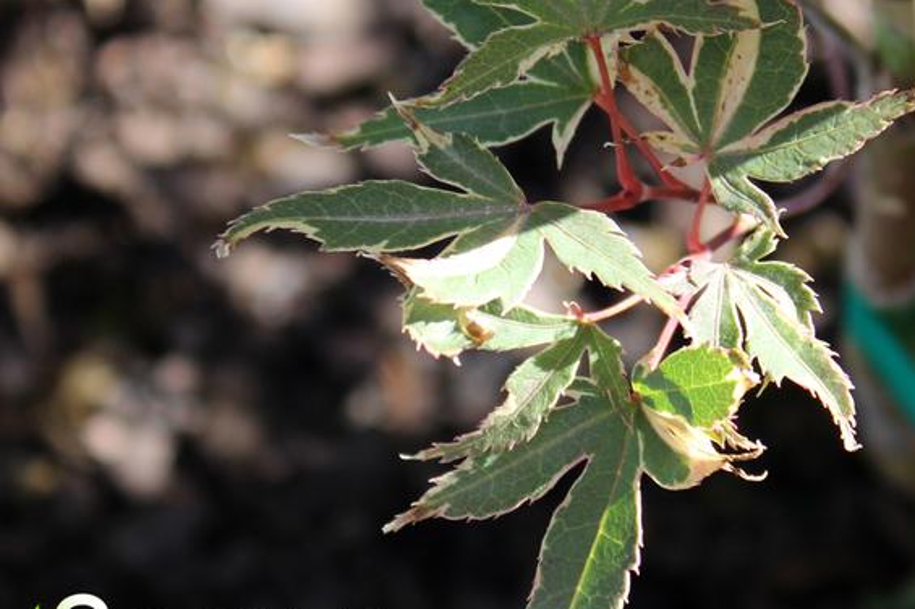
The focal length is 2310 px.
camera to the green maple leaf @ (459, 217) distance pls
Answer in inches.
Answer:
7.9
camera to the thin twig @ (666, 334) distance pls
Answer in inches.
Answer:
7.8
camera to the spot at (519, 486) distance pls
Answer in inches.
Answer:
7.9
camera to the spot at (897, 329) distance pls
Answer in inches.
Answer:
11.8
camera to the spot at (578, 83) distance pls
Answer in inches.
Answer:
8.3
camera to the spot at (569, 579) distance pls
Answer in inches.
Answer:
7.8
